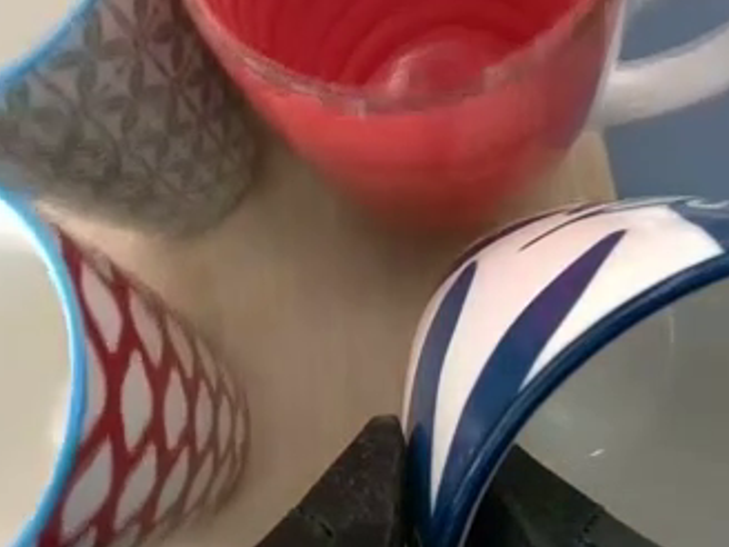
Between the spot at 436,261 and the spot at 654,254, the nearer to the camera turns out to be the spot at 654,254.
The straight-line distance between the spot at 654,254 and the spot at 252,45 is 0.103 m.
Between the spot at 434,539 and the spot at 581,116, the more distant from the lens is the spot at 581,116.
